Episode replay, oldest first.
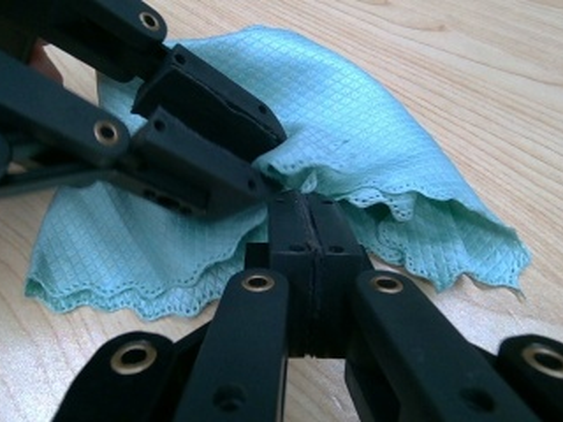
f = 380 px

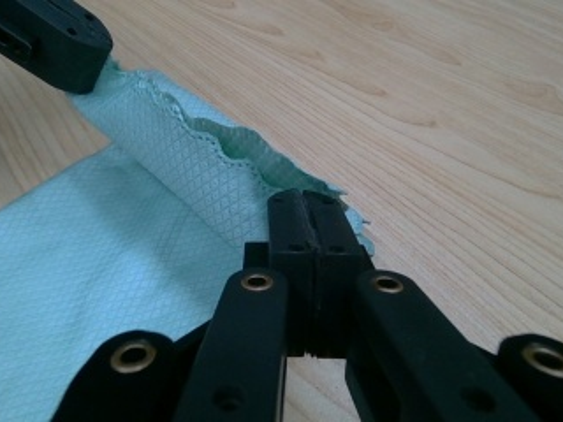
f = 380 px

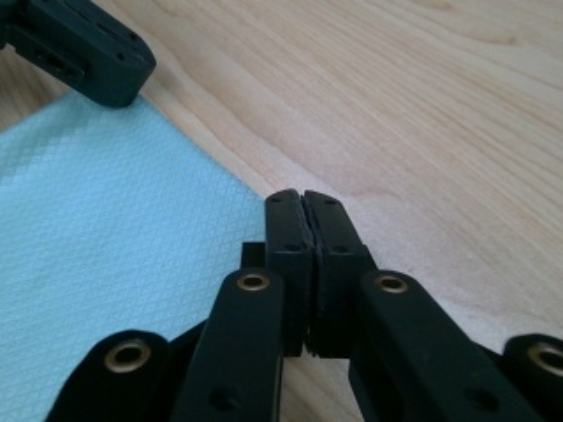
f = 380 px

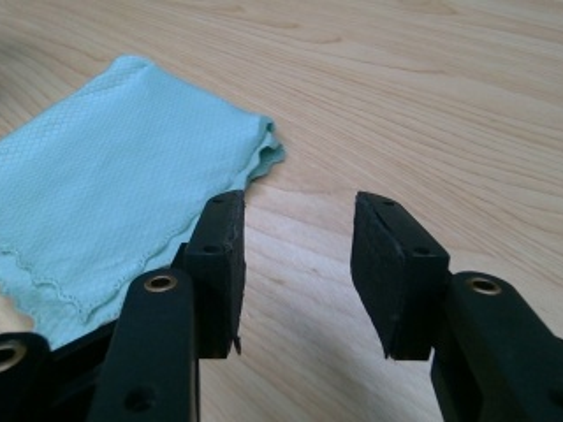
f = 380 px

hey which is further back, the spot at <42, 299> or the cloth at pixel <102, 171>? The cloth at pixel <102, 171>
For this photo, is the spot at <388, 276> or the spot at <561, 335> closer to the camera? The spot at <388, 276>
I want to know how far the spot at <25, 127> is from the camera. 199 millimeters
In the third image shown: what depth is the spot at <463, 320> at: 108 millimeters
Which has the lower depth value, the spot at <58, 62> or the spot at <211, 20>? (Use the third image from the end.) The spot at <58, 62>
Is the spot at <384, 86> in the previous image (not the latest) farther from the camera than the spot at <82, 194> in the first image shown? Yes
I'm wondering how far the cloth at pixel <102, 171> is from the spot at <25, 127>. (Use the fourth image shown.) 59 millimeters
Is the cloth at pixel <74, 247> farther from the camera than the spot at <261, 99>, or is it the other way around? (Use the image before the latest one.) The spot at <261, 99>
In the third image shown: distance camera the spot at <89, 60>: 128 millimeters
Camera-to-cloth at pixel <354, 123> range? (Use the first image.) 109 millimeters
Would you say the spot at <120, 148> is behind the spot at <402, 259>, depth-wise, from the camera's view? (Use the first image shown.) No
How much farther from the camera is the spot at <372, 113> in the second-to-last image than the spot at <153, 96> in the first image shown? 58 millimeters
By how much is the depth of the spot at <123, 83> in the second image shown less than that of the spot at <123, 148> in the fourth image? 58 millimeters
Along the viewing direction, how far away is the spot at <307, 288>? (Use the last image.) 142 millimeters
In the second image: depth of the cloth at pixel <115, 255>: 150 millimeters
